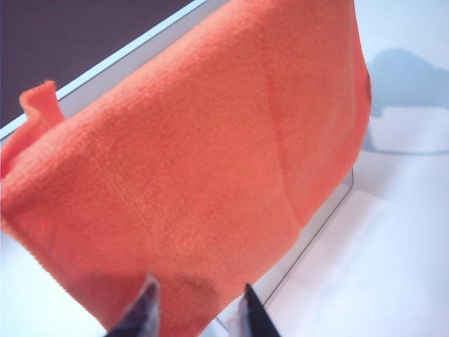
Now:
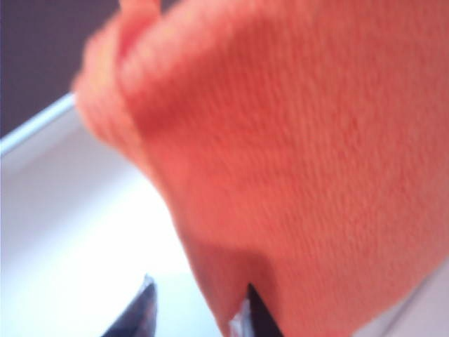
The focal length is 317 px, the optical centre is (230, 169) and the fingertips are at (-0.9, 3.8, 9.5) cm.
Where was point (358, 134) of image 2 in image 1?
[164, 194]
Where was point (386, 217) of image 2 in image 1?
[206, 237]
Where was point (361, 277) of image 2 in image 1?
[205, 274]
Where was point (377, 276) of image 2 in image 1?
[218, 272]
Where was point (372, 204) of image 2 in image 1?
[190, 230]
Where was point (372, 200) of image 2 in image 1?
[190, 228]
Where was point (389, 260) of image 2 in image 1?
[222, 261]
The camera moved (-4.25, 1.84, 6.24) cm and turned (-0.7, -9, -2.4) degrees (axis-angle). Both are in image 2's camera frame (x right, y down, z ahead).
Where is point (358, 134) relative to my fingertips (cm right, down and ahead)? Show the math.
Same point in image 1: (164, 194)
Lens distortion: small
Without the rotation = (164, 194) rotated by (0.7, 9, 2.4) degrees = (214, 188)
Parallax in x = 214 − 358 = -144 px
Pixels from centre = 214 − 230 = -16 px
Depth = (focal length × move right − pixels from centre × move ahead) ÷ parallax = (317 × (-4.25) − (-16) × 6.24) ÷ (-144) = (-1347.25 − (-99.84)) ÷ (-144) = -1247.41 ÷ (-144) = 8.7 cm
Right of the camera = (x − centre x) × depth ÷ focal length = (358 − 230) × 8.7 ÷ 317 = 3.5 cm
Down from the camera = (y − centre y) × depth ÷ focal length = (134 − 169) × 8.7 ÷ 317 = -1.0 cm
Offset = (right, down, depth) − fingertips = (3.5, -1.0, 8.7) − (-0.9, 3.8, 9.5) = (4.4, -4.8, -0.8) cm
Would the fingertips close on that exact spot? no
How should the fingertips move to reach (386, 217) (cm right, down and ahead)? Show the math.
Same point in image 1: (206, 237)
Lens distortion: small
Without the rotation = (206, 237) rotated by (0.7, 9, 2.4) degrees = (253, 233)
Parallax in x = 253 − 386 = -133 px
Pixels from centre = 253 − 230 = 23 px
Depth = (focal length × move right − pixels from centre × move ahead) ÷ parallax = (317 × (-4.25) − 23 × 6.24) ÷ (-133) = (-1347.25 − 143.52) ÷ (-133) = -1490.77 ÷ (-133) = 11.2 cm
Right of the camera = (x − centre x) × depth ÷ focal length = (386 − 230) × 11.2 ÷ 317 = 5.5 cm
Down from the camera = (y − centre y) × depth ÷ focal length = (217 − 169) × 11.2 ÷ 317 = 1.7 cm
Offset = (right, down, depth) − fingertips = (5.5, 1.7, 11.2) − (-0.9, 3.8, 9.5) = (6.4, -2.1, 1.7) cm
Would the fingertips close on that exact spot? no
